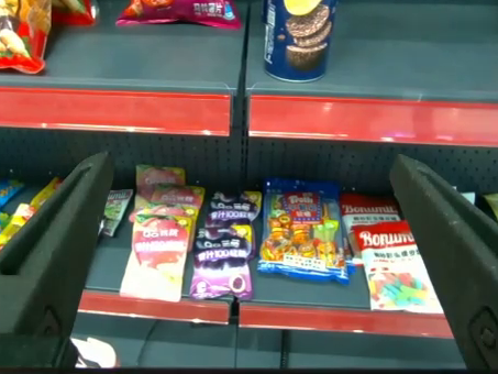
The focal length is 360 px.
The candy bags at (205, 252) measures 4.6 in across.
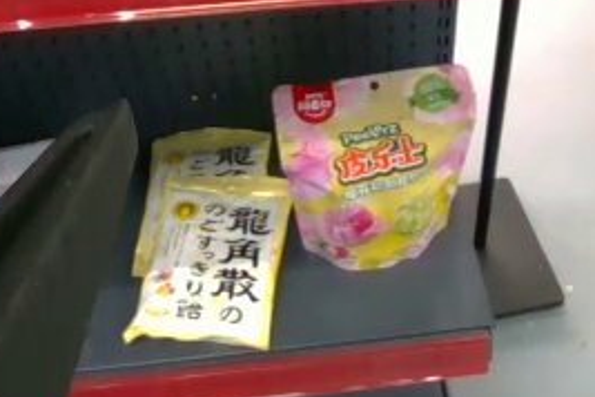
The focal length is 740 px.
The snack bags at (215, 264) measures 4.7 in across.
